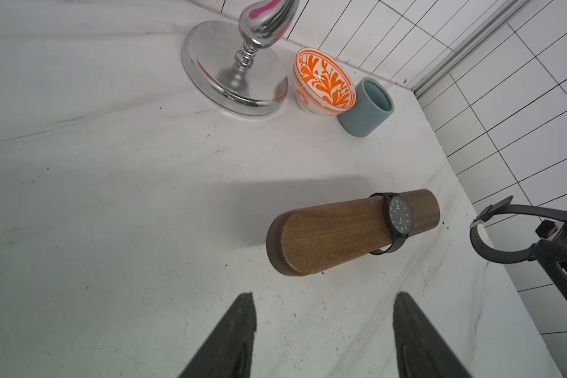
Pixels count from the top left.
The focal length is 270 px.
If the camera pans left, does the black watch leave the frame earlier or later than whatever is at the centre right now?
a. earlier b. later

a

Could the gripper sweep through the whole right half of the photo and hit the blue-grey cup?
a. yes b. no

a

